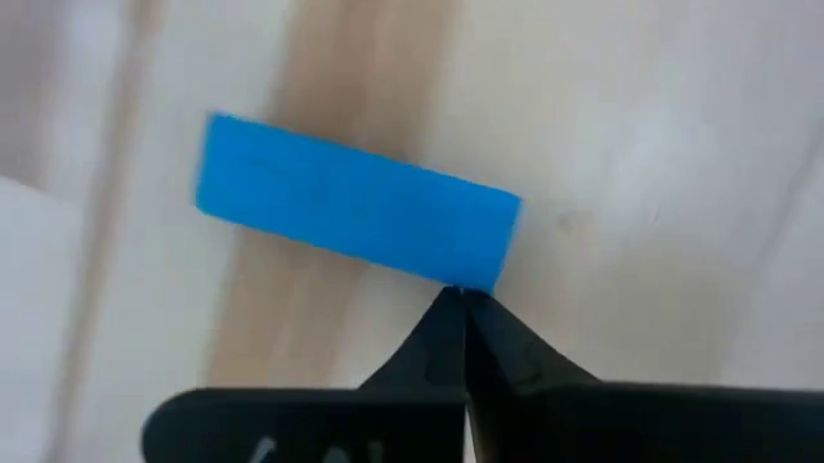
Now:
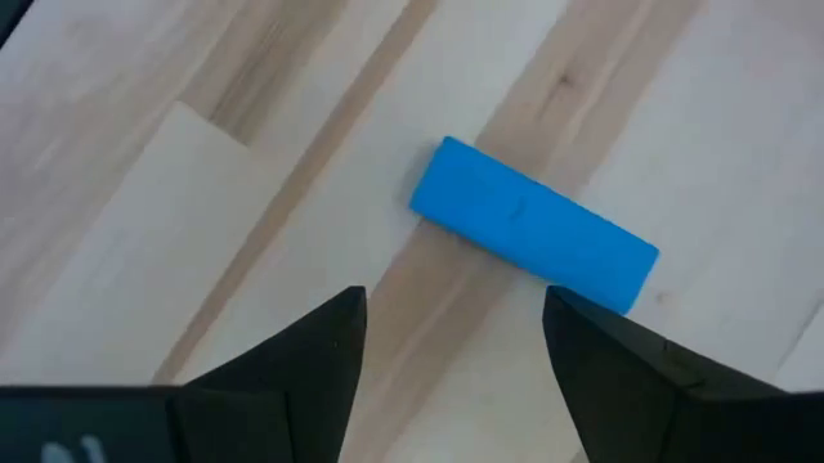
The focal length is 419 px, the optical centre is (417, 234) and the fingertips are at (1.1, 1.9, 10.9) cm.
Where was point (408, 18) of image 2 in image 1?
out of view
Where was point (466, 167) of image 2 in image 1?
[244, 150]
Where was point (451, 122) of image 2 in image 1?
[233, 88]
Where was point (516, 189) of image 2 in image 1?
[312, 163]
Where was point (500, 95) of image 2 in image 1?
[273, 38]
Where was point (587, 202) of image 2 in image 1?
[430, 144]
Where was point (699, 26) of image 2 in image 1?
out of view
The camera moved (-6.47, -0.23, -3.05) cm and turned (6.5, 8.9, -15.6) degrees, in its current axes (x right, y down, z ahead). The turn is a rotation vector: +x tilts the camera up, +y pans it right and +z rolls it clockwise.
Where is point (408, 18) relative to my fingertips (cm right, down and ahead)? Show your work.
In image 1: out of view, so can't triangulate
Depth ≈ 14.3 cm
Right of the camera = (x - centre x) · depth / focal length = (408 - 417) · 14.3 / 419 = -0.3 cm
Down from the camera = (y - centre y) · depth / focal length = (18 - 234) · 14.3 / 419 = -7.4 cm
From the fingertips = (right, down, depth) - fingertips = (-0.3, -7.4, 14.3) - (1.1, 1.9, 10.9) = (-1.4, -9.3, 3.4) cm
Between the fingers? no
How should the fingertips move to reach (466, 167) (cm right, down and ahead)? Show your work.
In image 1: (244, 150)
Lens distortion: small
Without the rotation = (244, 150) rotated by (-6.5, -8.9, 15.6) degrees = (193, 139)
Shift in x = 193 - 466 = -273 px
Pixels from centre = 193 - 417 = -224 px
Depth = (focal length · move right - pixels from centre · move ahead) / shift = (419 · (-6.47) - (-224) · (-3.05)) / (-273) = (-2710.93 - 683.2) / (-273) = -3394.13 / (-273) = 12.4 cm
Right of the camera = (x - centre x) · depth / focal length = (466 - 417) · 12.4 / 419 = 1.5 cm
Down from the camera = (y - centre y) · depth / focal length = (167 - 234) · 12.4 / 419 = -2.0 cm
From the fingertips = (right, down, depth) - fingertips = (1.5, -2.0, 12.4) - (1.1, 1.9, 10.9) = (0.4, -3.9, 1.5) cm
Between the fingers? no
